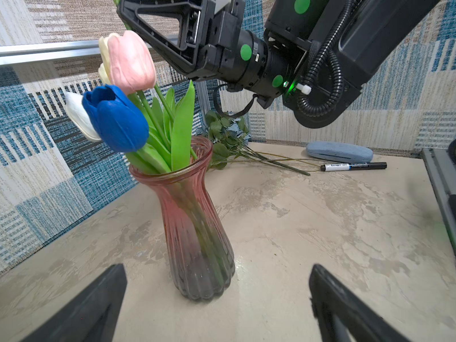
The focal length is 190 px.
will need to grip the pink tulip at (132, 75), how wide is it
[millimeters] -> 35
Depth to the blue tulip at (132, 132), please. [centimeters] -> 15.5
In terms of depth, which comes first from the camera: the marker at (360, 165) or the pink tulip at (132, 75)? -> pink tulip
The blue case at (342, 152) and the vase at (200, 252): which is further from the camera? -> blue case
